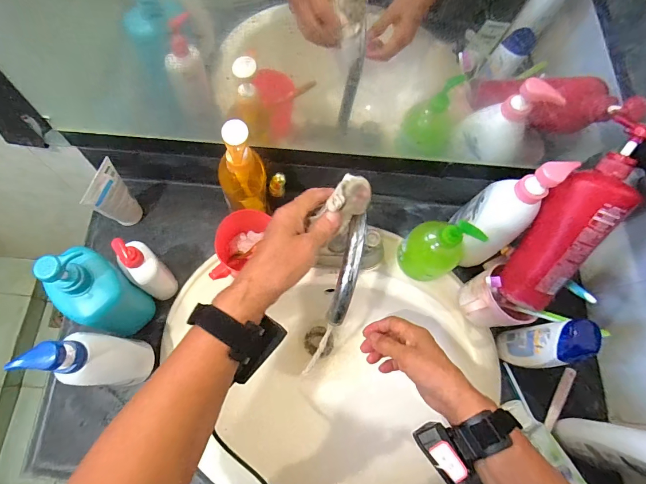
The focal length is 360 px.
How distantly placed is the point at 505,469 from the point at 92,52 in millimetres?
740

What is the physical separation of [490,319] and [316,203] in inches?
14.39

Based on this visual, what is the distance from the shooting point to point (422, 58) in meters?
0.855

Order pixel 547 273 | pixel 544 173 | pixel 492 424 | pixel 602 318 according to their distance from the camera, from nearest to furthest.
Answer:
pixel 492 424 → pixel 544 173 → pixel 547 273 → pixel 602 318

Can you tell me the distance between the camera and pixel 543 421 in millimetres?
588

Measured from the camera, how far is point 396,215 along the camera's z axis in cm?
70.8

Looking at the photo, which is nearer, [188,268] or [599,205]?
[599,205]

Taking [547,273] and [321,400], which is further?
[321,400]

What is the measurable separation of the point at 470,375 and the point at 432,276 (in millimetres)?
174

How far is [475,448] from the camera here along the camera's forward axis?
0.398 meters

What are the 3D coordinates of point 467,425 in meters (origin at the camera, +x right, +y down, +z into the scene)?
(0.149, 0.194, 0.401)

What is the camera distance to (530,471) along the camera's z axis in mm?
369

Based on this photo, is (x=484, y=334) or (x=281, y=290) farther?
(x=484, y=334)

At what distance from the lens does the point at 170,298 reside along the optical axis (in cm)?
59.4

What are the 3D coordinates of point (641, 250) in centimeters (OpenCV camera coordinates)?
(47.1, 1.3, 59.8)

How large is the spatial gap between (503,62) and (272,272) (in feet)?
2.032

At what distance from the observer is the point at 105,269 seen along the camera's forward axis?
1.434ft

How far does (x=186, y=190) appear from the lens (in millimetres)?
677

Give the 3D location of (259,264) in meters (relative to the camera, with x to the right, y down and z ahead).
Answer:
(-0.060, 0.021, 0.326)

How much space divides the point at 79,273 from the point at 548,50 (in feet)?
3.181

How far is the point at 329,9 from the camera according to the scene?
0.483m

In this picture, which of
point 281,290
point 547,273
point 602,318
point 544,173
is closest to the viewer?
point 281,290

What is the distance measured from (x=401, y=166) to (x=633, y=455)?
497mm
